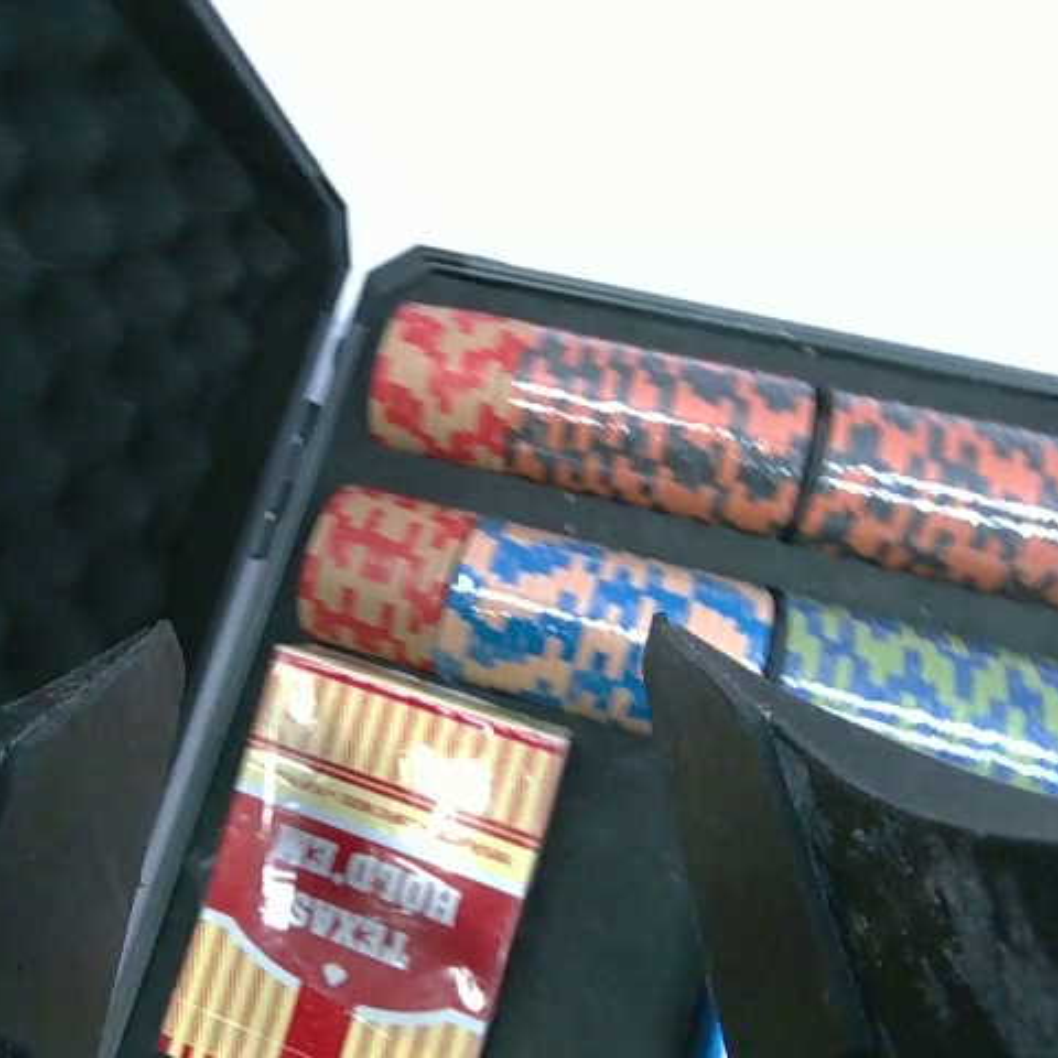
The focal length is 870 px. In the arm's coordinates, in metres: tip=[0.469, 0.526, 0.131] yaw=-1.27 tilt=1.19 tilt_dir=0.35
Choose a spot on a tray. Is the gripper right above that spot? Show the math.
Tray: pixel (602, 904)
Spot straight below the gripper: (447, 685)
Offset right in the picture: about 0.032 m
Offset up in the picture: about -0.046 m
Picture right, in the arm's axes = (cos(yaw), sin(yaw)) = (cos(-1.27), sin(-1.27)) = (0.296, -0.955)
Picture up, in the arm's axes = (-sin(yaw), cos(yaw)) = (0.955, 0.296)
Move = offset right * picture right + offset up * picture up = 0.032 * (0.296, -0.955) + (-0.046) * (0.955, 0.296) = (-0.034, -0.044) m
Goal = tip + move = (0.469, 0.526) + (-0.034, -0.044) = (0.435, 0.482) m
Length of the move = sqrt((-0.034)^2 + (-0.044)^2) = 0.056 m
Lined up (within 0.02 m)? 0.056 >= 0.02, so no
